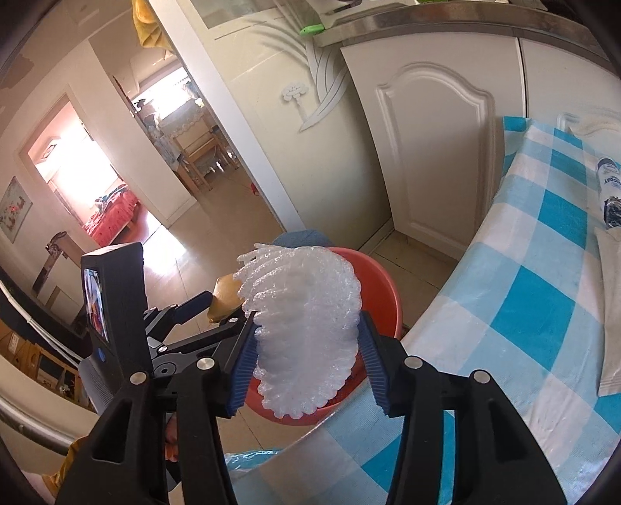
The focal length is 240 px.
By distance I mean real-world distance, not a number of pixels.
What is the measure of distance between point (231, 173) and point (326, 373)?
2.555 meters

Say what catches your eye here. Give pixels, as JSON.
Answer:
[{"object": "white foam net", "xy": [307, 329]}, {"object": "blue-and-white checked cloth", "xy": [543, 272]}, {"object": "bottle", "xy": [609, 190]}]

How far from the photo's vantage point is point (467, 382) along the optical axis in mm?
63

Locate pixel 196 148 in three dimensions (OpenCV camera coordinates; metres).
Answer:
(-1.131, -1.058, 1.962)

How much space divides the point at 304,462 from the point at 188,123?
7.850 ft

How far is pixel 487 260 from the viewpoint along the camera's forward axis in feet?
0.452

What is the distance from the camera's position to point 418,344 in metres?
0.127

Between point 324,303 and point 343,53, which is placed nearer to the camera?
point 324,303

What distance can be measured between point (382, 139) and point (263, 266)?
0.571 m

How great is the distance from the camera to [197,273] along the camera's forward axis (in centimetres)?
140.1

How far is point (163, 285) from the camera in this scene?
4.946 ft

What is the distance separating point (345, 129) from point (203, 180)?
205.8 cm

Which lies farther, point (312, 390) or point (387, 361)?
point (312, 390)

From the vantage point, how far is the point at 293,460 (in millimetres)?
106

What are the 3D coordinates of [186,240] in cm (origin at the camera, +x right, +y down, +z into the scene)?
(-104.0, -14.1, 177.7)

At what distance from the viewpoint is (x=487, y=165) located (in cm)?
36.1

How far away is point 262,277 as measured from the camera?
0.122m

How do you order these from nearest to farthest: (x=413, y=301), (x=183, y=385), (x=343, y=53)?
1. (x=183, y=385)
2. (x=343, y=53)
3. (x=413, y=301)
